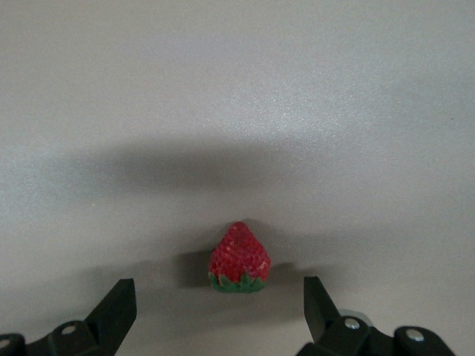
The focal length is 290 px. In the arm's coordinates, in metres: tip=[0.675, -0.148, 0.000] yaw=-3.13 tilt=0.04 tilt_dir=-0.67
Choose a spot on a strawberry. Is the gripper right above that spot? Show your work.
Strawberry: at (240, 262)
Going straight down, the gripper lands at: (220, 283)
Error right in the picture ≈ 0.011 m
Error up in the picture ≈ 0.021 m
Picture right, in the arm's axes = (cos(yaw), sin(yaw)) = (cos(-3.13), sin(-3.13)) = (-1.000, -0.012)
Picture up, in the arm's axes = (-sin(yaw), cos(yaw)) = (0.012, -1.000)
Move = error right × picture right + error up × picture up = 0.011 × (-1.000, -0.012) + 0.021 × (0.012, -1.000) = (-0.011, -0.021) m
Target = tip + move = (0.675, -0.148) + (-0.011, -0.021) = (0.664, -0.169) m
Distance to move = √((-0.011)² + (-0.021)²) = 0.024 m
Lined up (within 0.02 m)? 0.024 ≥ 0.02, so no
